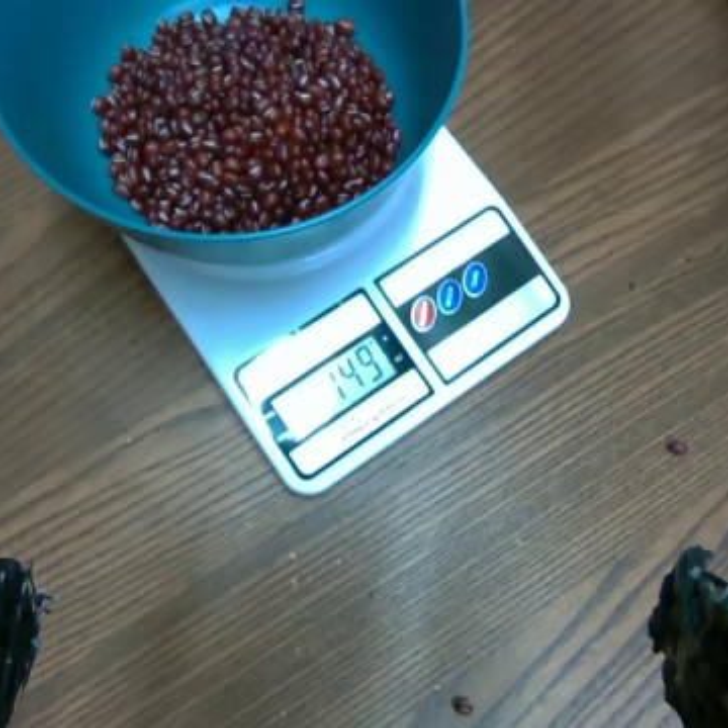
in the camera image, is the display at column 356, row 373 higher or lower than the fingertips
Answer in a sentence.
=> The display at column 356, row 373 is higher in the camera image.
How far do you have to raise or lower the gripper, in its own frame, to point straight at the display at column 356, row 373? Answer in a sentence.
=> The up/down offset of the display at column 356, row 373 from the tool axis, in the gripper's own frame, is 2 in down.
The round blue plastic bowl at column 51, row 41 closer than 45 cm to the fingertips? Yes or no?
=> Yes.
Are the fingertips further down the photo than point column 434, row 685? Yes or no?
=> No.
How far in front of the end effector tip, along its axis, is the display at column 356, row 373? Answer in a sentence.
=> Only counting the approach direction, the display at column 356, row 373 is forward of the fingertip plane by 7 in.
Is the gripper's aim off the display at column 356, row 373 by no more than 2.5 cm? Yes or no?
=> No.
